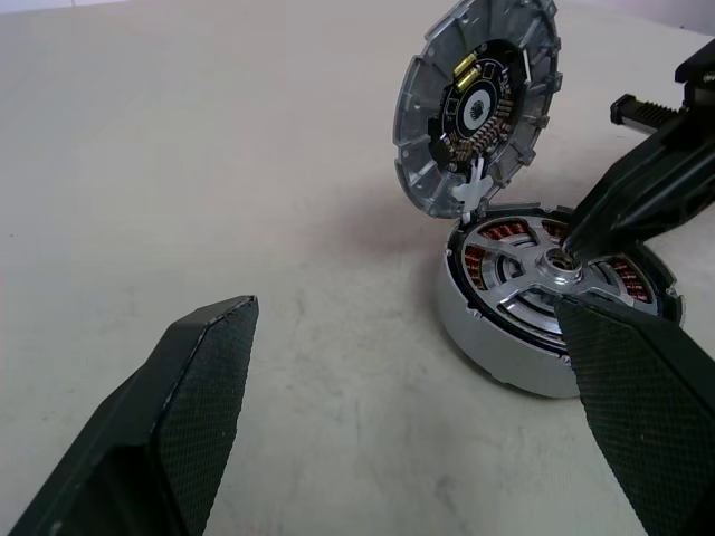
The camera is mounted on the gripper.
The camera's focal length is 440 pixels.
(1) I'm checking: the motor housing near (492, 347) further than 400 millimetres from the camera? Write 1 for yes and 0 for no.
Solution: 0
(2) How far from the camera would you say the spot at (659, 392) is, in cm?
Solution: 6.8 centimetres.
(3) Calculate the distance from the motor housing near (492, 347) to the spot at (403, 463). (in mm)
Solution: 50 millimetres.
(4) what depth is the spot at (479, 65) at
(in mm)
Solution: 157 millimetres.
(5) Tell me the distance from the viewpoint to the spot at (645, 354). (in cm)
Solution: 7.1 centimetres.
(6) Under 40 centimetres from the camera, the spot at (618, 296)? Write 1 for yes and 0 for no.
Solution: 1
